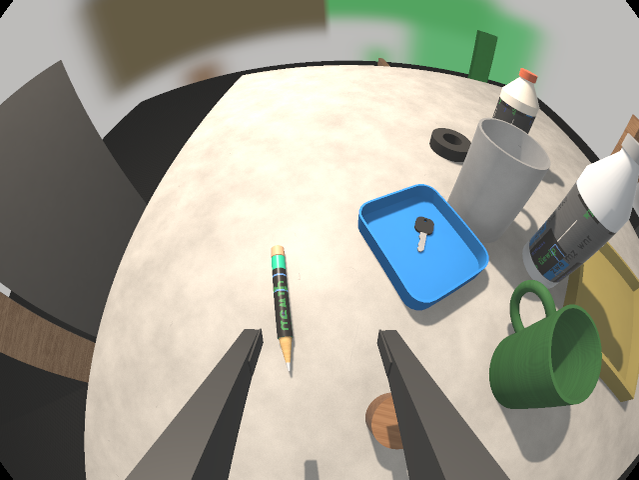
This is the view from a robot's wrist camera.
1. Looking at this photo, what's the depth of the bottle near (576, 217)? [centimetres] Leave out the unit.
12.5
2. Looking at this photo, what's the depth of the marker near (282, 302)? [centimetres] Leave out the unit.
19.4
3. Looking at this photo, what's the depth of the key near (423, 230)? [centimetres] Leave out the unit.
23.3
4. Looking at this photo, what's the depth of the spot at pixel (464, 337)? [centimetres] Leave out the unit.
17.4
